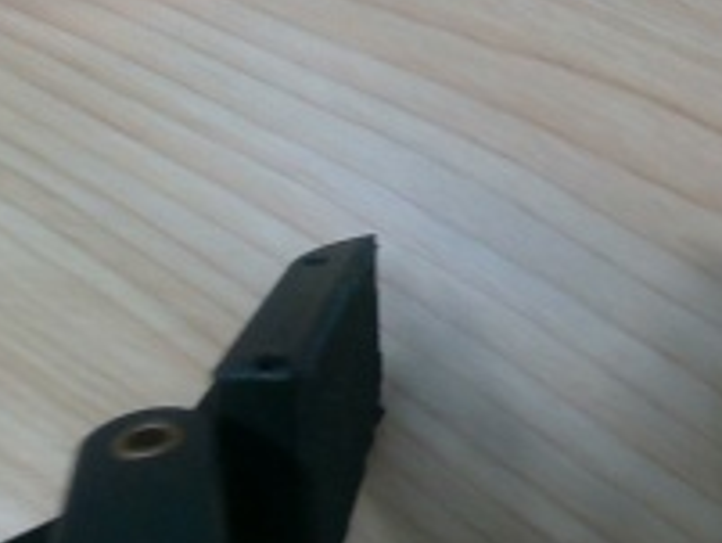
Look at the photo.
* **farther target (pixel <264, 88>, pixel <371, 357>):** pixel <264, 88>
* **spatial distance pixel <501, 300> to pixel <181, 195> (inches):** 2
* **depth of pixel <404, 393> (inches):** 4
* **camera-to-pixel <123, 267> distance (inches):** 5
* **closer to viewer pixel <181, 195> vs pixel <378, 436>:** pixel <378, 436>
